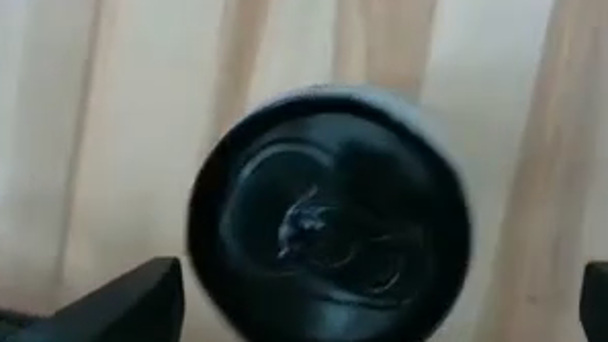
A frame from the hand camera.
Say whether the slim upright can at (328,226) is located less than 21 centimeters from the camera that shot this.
Yes
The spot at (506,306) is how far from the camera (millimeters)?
I'd say 276 millimeters.
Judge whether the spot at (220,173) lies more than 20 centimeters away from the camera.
No
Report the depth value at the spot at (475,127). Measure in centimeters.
It's roughly 26.9 centimeters from the lens.
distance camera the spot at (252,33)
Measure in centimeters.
Roughly 27.6 centimeters from the viewpoint.
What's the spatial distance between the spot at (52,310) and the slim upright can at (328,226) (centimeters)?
roughly 22.9 centimeters
